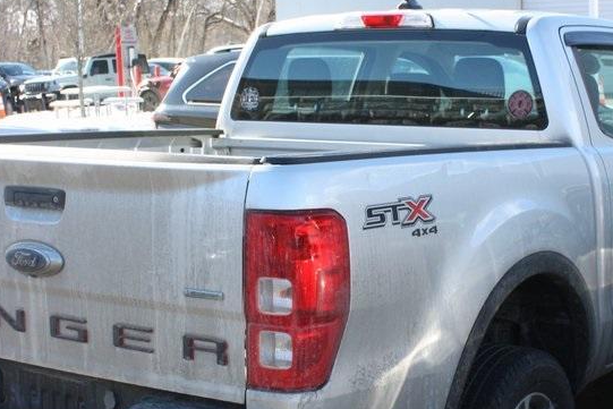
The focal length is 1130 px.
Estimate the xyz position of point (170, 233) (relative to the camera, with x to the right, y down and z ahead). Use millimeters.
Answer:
(-379, 83, 3174)

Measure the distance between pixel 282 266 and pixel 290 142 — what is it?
82.9 inches

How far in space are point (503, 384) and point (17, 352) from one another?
157cm

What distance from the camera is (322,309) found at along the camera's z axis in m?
3.04

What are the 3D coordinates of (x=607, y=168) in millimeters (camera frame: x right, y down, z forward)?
(1200, -146, 4442)

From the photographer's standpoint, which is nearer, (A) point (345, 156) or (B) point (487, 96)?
(A) point (345, 156)

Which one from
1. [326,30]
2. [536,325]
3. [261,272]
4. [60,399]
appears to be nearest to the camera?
[261,272]

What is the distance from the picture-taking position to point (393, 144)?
4791mm

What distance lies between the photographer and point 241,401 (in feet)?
10.2

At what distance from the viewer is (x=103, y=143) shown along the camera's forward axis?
17.0 feet

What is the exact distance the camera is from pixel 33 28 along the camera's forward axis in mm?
69824

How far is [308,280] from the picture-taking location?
3008mm

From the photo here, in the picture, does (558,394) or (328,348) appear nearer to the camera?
(328,348)

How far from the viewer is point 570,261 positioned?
13.4 ft

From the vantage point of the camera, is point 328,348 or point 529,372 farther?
point 529,372

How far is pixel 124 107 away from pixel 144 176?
23.2m

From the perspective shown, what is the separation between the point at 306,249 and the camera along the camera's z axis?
3004 millimetres

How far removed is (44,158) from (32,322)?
1.70 feet

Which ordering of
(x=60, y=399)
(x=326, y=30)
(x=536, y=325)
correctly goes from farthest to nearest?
1. (x=326, y=30)
2. (x=536, y=325)
3. (x=60, y=399)

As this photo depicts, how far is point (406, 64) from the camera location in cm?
492

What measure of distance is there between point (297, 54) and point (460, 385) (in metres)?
2.26

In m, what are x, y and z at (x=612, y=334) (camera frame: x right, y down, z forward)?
(1.25, 0.53, 4.53)

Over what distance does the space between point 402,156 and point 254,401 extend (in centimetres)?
87
